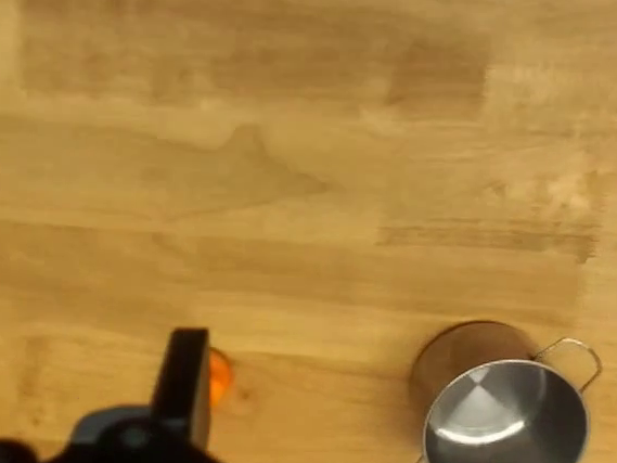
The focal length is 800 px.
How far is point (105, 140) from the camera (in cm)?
47.7
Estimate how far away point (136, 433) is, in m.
0.114
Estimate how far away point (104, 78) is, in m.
0.466
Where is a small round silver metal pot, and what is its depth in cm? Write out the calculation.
Location: (509, 413)
Edges: (428, 413), (588, 422)
Size in pixels = √((588 - 428)² + (422 - 413)²) = 160 px
Physical size ≈ 9.8 cm
Distance = focal length · physical size / size in pixels = 800 · 9.8 / 160 = 49.0 cm
